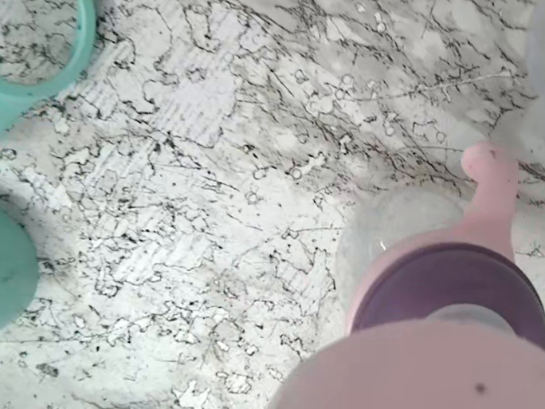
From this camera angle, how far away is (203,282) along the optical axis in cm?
31.8

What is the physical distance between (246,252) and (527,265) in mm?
164

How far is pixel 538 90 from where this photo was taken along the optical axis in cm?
28.2

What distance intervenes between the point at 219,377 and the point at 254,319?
0.04 meters

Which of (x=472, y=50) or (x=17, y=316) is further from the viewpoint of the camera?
(x=17, y=316)

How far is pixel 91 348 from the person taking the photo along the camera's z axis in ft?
1.08

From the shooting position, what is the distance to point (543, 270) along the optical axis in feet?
0.96

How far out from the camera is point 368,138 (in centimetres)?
29.8

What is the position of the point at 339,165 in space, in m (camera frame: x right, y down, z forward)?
(0.039, -0.020, 0.301)

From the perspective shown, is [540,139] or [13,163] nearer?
[540,139]

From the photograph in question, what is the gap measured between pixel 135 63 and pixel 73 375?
0.523 ft

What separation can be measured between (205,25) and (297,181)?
88mm

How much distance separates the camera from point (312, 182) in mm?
304

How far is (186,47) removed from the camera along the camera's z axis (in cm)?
30.4

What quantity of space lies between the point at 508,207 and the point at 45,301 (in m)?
0.25

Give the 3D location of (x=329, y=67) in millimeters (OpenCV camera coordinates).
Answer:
(33, -69, 296)

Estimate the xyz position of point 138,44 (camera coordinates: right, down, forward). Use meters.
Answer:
(-0.062, -0.076, 0.307)

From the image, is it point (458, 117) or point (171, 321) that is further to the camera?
point (171, 321)

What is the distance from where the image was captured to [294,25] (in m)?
0.29

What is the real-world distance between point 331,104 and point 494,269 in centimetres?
15.8

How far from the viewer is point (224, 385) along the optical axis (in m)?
0.32
